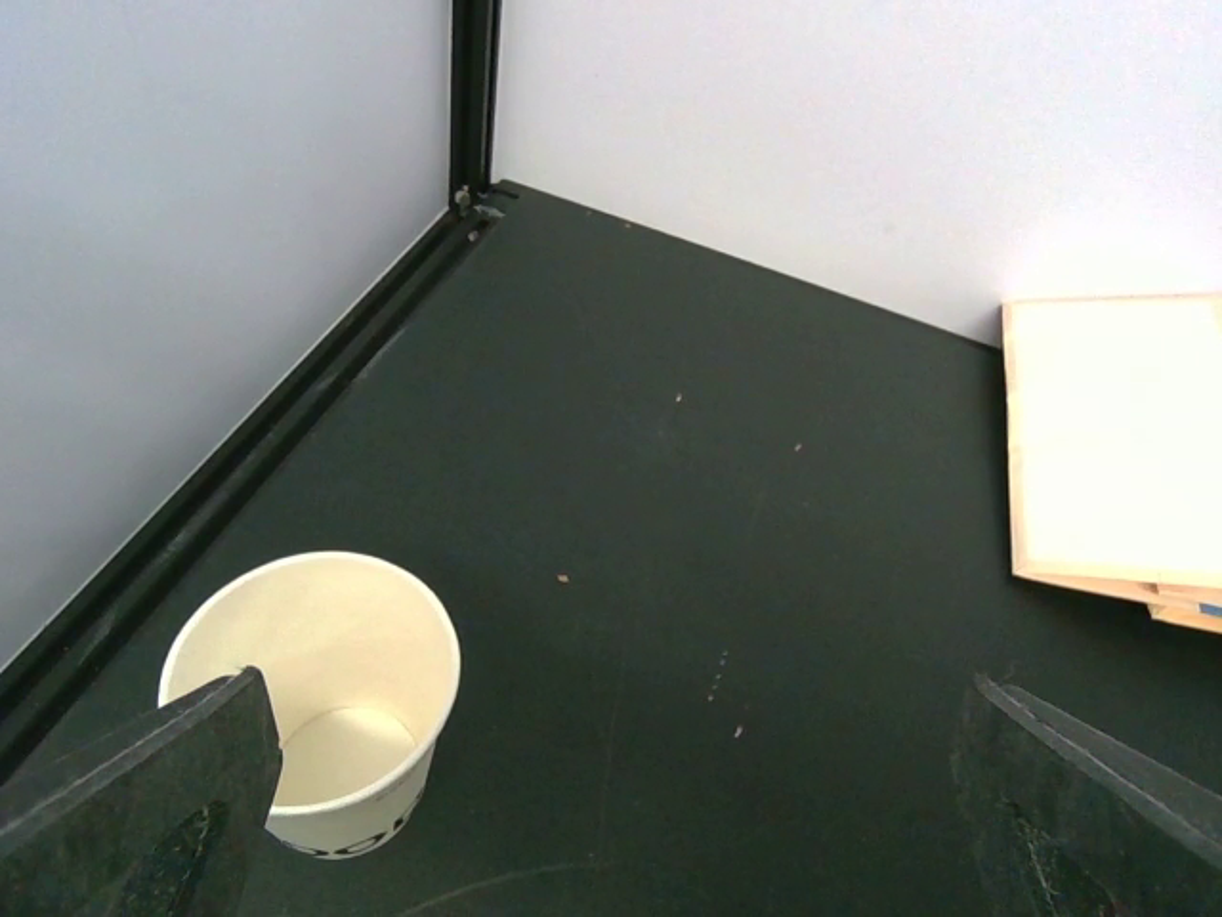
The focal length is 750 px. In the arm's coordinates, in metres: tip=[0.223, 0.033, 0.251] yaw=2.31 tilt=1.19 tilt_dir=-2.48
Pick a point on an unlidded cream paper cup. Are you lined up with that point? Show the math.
Unlidded cream paper cup: pixel (350, 639)
Spot straight below the gripper: below the picture
Offset right in the picture ≈ -0.070 m
Offset up in the picture ≈ 0.101 m
Picture right, in the arm's axes = (cos(yaw), sin(yaw)) = (cos(2.31), sin(2.31)) = (-0.674, 0.739)
Picture up, in the arm's axes = (-sin(yaw), cos(yaw)) = (-0.739, -0.674)
Move = offset right × picture right + offset up × picture up = -0.070 × (-0.674, 0.739) + 0.101 × (-0.739, -0.674) = (-0.027, -0.120) m
Target = tip + move = (0.223, 0.033) + (-0.027, -0.120) = (0.196, -0.087) m
Distance to move = √((-0.027)² + (-0.120)²) = 0.123 m
Lined up (within 0.02 m)? 0.123 ≥ 0.02, so no
